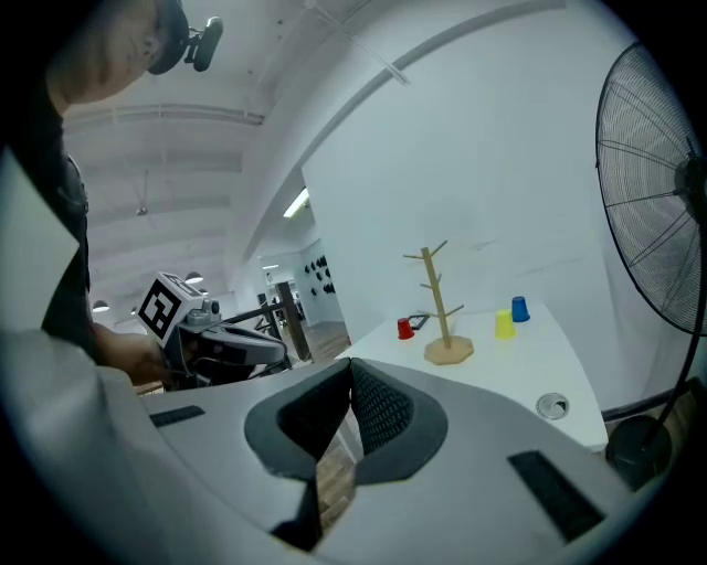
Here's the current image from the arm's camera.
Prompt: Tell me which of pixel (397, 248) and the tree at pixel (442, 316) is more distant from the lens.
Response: Pixel (397, 248)

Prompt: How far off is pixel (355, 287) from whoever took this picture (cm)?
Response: About 114.7 cm

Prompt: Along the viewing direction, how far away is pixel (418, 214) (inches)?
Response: About 29.6 in

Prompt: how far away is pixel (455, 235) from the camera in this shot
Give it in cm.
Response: About 65.6 cm

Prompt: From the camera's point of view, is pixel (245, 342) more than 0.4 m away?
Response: No

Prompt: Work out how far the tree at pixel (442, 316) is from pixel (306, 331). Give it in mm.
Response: About 4446 mm

